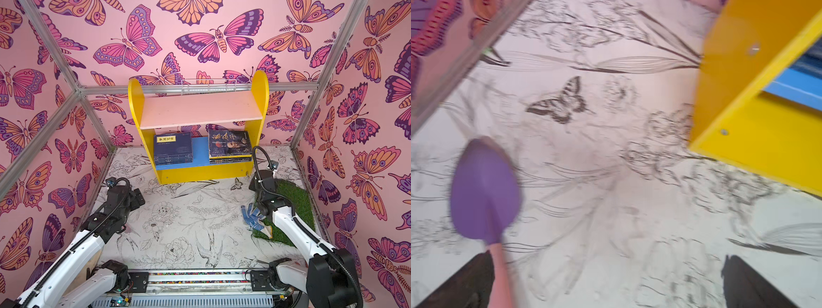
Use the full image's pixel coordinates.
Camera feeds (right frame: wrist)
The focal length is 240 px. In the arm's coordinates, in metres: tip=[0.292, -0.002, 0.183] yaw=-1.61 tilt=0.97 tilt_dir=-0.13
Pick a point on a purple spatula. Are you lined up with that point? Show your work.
Purple spatula: at (485, 190)
Where the gripper would land if lowered straight down: (584, 272)
Error right in the picture ≈ -0.111 m
Error up in the picture ≈ 0.075 m
Picture right, in the arm's axes = (cos(yaw), sin(yaw)) = (cos(-1.61), sin(-1.61)) = (-0.039, -0.999)
Picture up, in the arm's axes = (-sin(yaw), cos(yaw)) = (0.999, -0.039)
Move = error right × picture right + error up × picture up = -0.111 × (-0.039, -0.999) + 0.075 × (0.999, -0.039) = (0.079, 0.108) m
Goal = tip + move = (0.292, -0.002) + (0.079, 0.108) = (0.371, 0.106) m
Length of the move = √(0.079² + 0.108²) = 0.134 m
Lined up (within 0.02 m)? 0.134 ≥ 0.02, so no
